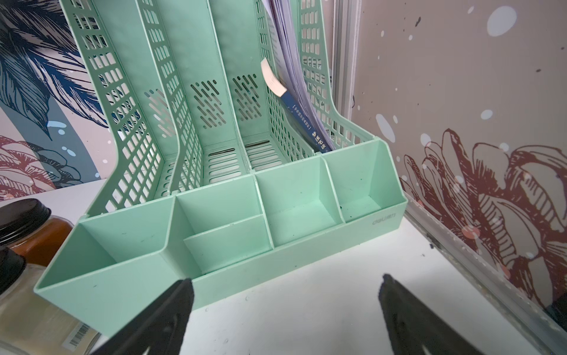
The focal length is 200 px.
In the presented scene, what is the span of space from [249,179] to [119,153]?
0.626ft

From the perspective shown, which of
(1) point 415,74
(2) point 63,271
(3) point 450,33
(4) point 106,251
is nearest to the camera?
(2) point 63,271

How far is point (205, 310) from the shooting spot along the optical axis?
196 mm

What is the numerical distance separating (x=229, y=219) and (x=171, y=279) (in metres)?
0.079

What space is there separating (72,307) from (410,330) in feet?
0.742

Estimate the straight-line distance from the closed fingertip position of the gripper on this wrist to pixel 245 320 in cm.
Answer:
12.5

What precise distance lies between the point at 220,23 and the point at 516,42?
40.8 centimetres

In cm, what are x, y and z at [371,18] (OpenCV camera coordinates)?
(16.4, -27.2, 36.7)

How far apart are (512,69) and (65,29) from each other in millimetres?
652

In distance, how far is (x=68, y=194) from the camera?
1.193 ft

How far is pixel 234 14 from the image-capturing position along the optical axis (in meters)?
0.361

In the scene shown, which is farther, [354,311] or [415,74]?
[415,74]

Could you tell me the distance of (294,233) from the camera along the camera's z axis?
0.762 ft

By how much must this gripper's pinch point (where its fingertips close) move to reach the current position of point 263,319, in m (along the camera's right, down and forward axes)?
(-0.020, 0.075, 0.092)

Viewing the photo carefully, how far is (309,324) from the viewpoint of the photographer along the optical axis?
0.181 metres

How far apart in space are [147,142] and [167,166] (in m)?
0.059

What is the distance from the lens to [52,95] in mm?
385

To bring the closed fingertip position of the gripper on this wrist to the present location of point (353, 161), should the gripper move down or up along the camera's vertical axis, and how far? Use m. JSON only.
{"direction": "up", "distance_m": 0.067}

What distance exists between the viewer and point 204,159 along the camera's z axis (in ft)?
1.411

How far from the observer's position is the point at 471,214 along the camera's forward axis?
0.271m

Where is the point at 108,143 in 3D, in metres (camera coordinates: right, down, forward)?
(-0.390, -0.068, 0.442)

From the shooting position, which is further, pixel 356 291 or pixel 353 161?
pixel 353 161

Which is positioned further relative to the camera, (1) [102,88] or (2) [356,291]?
(1) [102,88]

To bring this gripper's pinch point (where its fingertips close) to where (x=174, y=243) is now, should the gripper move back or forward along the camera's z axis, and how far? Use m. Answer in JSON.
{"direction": "forward", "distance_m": 0.075}

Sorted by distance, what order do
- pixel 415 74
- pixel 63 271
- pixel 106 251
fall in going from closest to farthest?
1. pixel 63 271
2. pixel 106 251
3. pixel 415 74

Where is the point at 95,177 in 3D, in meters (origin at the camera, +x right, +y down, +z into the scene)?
(-0.435, 0.004, 0.458)

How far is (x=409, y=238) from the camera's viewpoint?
24.4cm
